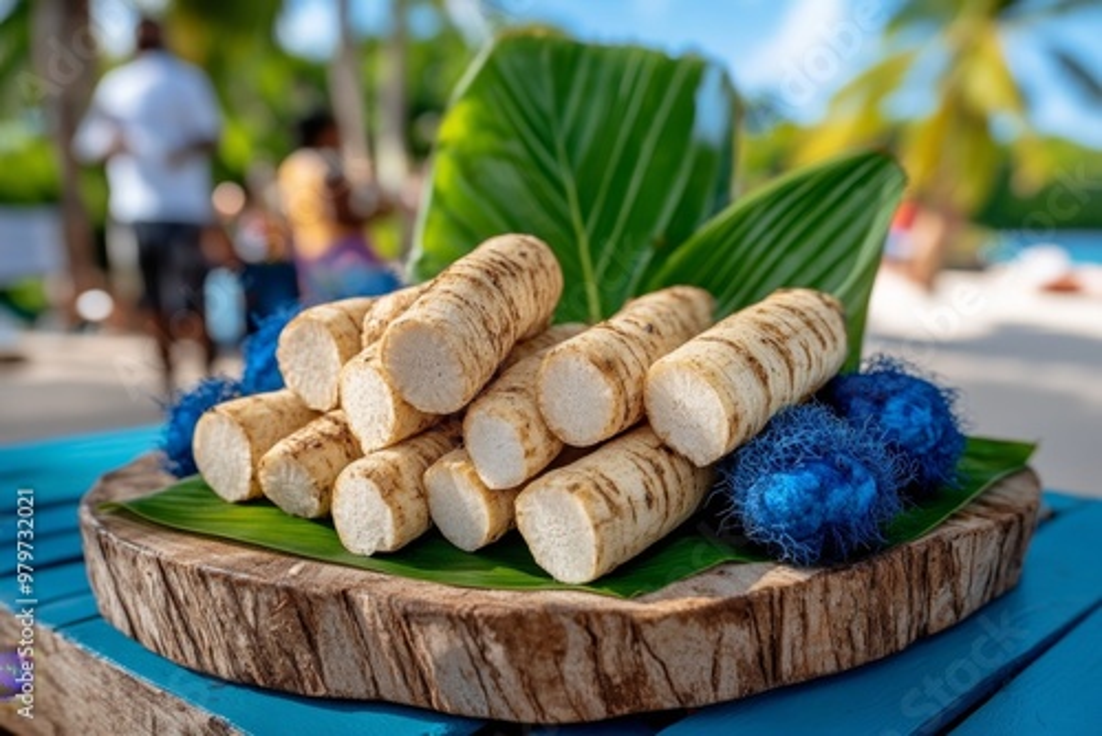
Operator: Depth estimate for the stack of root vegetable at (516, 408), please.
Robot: about 79.7 centimeters
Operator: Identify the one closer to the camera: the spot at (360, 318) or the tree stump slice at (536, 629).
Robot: the tree stump slice at (536, 629)
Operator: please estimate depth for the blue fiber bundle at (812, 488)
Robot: about 77.9 centimeters
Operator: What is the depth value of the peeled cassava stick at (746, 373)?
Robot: about 80.5 centimeters
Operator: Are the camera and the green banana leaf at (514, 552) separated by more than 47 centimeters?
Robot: yes
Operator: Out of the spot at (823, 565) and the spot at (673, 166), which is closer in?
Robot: the spot at (823, 565)
